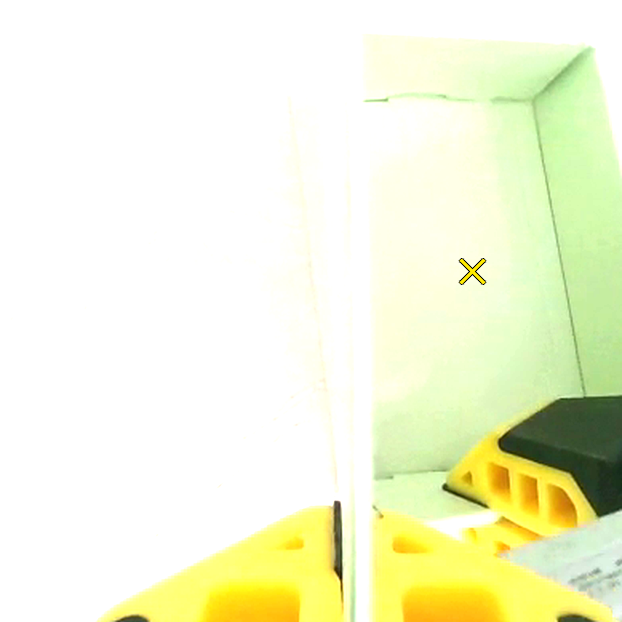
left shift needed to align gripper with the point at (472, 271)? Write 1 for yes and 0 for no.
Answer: 0
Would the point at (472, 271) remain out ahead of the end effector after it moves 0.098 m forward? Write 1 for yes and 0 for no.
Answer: 1
